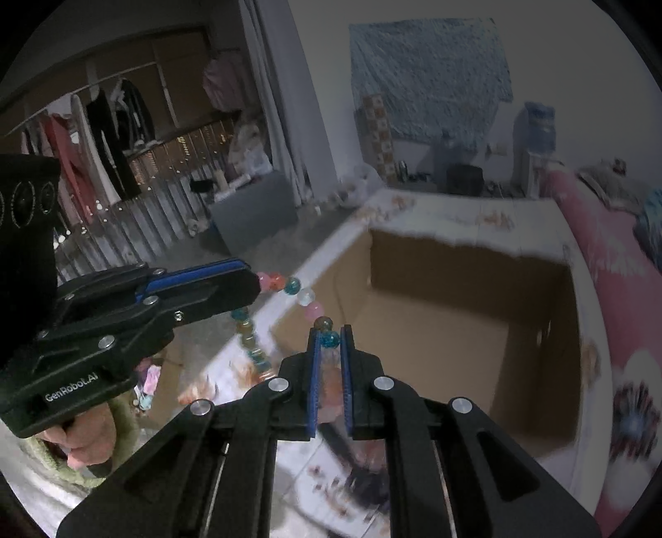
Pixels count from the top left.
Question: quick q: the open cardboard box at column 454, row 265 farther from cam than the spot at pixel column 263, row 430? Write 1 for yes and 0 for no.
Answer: 1

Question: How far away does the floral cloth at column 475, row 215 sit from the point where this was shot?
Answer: 552 millimetres

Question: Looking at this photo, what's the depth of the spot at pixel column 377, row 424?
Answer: 67 millimetres

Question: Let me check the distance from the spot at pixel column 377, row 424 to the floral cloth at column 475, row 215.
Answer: 631 millimetres

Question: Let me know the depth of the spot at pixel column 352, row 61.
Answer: 1607 millimetres

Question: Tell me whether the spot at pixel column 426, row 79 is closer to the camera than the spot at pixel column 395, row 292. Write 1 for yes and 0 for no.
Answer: 0

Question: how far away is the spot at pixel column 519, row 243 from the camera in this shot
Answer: 423 millimetres

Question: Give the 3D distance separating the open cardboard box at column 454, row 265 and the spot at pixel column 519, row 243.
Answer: 259 millimetres

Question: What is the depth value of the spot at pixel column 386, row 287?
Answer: 420 millimetres

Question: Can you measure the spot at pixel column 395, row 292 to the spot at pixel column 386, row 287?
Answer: 18 millimetres

